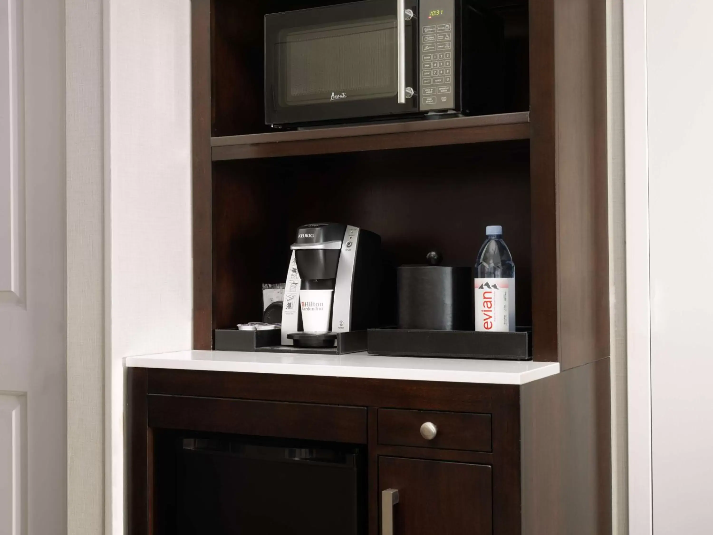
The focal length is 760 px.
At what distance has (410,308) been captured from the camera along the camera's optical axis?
1604 millimetres

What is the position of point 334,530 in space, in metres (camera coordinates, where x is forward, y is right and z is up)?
(1.39, -0.04, -0.48)

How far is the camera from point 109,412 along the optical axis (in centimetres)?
154

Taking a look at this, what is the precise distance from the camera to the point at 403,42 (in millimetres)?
1541

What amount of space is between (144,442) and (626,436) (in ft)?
3.53

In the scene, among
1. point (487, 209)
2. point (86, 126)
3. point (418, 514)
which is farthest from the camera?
point (487, 209)

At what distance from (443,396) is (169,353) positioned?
2.17 feet

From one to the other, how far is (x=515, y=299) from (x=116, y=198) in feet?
3.08

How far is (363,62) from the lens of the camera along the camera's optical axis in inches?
64.1

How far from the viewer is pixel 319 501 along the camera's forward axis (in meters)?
1.41

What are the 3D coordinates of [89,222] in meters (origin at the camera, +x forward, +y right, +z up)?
(1.56, -0.55, 0.09)

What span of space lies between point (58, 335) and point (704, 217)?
4.72 feet

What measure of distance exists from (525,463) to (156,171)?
38.1 inches

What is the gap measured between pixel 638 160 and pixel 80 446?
1373 mm

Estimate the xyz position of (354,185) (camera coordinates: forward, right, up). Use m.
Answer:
(1.99, -0.01, 0.21)

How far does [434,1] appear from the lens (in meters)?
1.53

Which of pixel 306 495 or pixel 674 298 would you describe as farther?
pixel 674 298

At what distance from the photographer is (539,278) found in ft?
4.71

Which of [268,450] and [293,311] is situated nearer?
[268,450]

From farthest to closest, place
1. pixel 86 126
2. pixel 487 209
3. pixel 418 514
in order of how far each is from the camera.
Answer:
1. pixel 487 209
2. pixel 86 126
3. pixel 418 514

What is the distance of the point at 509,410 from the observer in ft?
4.11

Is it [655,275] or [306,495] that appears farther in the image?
[655,275]

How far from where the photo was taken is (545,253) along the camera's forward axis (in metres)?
1.43
